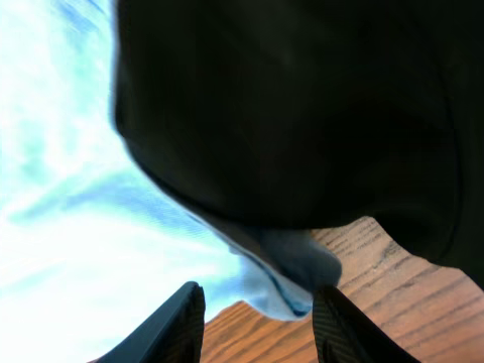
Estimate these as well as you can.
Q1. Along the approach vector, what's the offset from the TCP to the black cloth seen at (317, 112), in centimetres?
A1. 4.0 cm.

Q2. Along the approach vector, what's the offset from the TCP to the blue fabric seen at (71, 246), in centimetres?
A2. 6.8 cm.

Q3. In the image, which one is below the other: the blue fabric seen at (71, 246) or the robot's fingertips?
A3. The robot's fingertips.

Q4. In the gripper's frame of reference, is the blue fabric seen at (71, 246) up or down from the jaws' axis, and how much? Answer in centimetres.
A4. 3.1 cm down.

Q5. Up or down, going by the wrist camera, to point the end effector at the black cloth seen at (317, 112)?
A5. Up.

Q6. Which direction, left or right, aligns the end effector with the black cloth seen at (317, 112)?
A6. Right.

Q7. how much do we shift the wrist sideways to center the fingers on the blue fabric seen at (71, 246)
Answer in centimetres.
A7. 9.8 cm to the left.

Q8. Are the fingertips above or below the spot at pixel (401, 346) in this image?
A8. Above.

